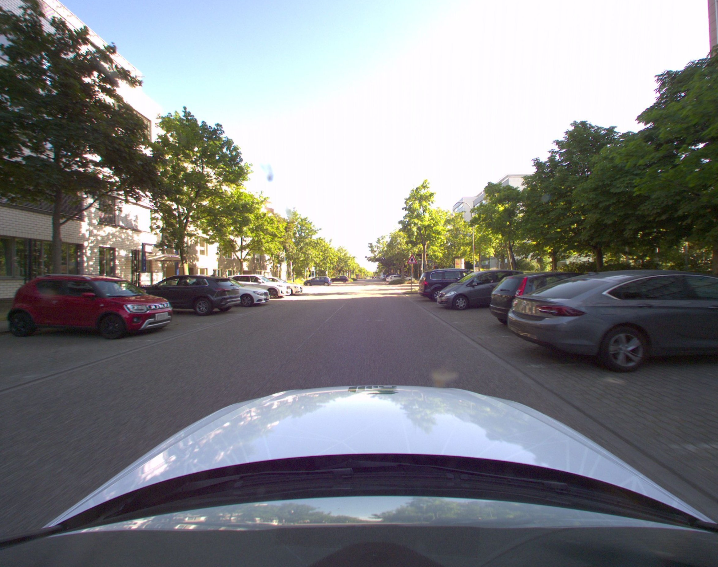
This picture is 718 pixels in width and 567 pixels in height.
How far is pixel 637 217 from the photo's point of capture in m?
12.6

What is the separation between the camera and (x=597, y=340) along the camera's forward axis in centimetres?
431

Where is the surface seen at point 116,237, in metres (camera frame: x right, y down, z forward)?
(-16.73, -3.17, 21.05)

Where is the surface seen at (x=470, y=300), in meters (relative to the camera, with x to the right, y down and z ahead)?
(4.57, 0.67, 12.14)

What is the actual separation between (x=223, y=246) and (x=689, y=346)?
101 feet

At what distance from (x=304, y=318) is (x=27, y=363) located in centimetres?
666

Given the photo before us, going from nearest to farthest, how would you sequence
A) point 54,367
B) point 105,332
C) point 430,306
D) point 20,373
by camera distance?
point 20,373 < point 54,367 < point 105,332 < point 430,306

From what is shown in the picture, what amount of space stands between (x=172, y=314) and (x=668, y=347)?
11030 millimetres

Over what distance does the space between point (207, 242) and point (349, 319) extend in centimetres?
2125

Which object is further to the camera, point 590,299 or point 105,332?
point 105,332

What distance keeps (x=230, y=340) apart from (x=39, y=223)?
55.7 feet

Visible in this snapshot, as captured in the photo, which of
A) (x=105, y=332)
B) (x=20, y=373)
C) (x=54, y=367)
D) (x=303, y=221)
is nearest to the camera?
(x=20, y=373)

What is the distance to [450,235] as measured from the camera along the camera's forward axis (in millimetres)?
50631

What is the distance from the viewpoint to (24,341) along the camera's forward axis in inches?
302

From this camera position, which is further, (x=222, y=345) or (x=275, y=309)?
(x=275, y=309)

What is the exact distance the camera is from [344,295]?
23.2 meters

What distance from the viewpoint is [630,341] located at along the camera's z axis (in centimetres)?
431

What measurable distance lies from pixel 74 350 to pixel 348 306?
987cm

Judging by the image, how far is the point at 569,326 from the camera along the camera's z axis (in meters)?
4.41

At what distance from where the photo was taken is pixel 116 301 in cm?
788

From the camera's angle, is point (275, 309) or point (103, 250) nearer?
point (275, 309)

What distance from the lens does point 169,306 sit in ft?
29.0

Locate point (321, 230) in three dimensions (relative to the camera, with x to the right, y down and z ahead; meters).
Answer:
(-5.56, -7.84, 44.18)
